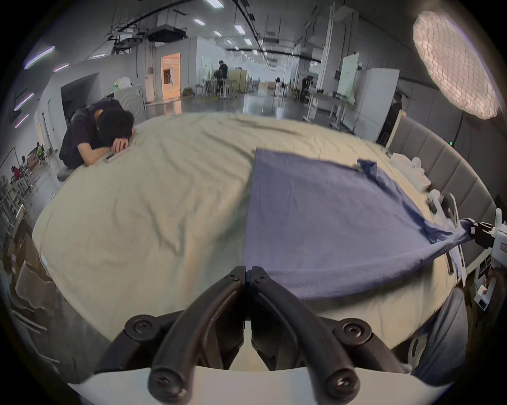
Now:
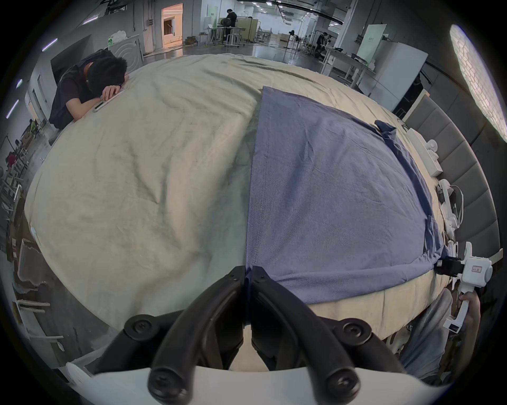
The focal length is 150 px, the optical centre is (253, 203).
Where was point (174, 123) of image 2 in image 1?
[184, 188]
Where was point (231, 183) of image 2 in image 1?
[235, 240]
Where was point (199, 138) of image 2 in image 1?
[207, 203]
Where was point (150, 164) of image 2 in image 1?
[168, 224]
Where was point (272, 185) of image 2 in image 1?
[267, 239]
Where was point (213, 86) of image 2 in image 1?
[213, 151]
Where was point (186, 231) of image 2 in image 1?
[203, 278]
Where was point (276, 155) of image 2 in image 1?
[269, 214]
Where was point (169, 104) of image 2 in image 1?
[177, 168]
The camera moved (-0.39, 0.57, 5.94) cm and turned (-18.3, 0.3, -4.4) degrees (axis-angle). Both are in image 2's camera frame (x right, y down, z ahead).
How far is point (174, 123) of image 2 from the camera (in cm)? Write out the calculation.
In image 1: (184, 188)
Lens distortion: too large to triangulate
Depth ≈ 23.4 cm
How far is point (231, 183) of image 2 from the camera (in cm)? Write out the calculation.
In image 1: (235, 240)
Lens distortion: small
Corrected for the turn = (235, 240) rotated by (18.3, -0.3, 4.4) degrees = (234, 190)
Shift in y = 190 - 183 = 7 px, too small to triangulate
Depth ≈ 19.3 cm
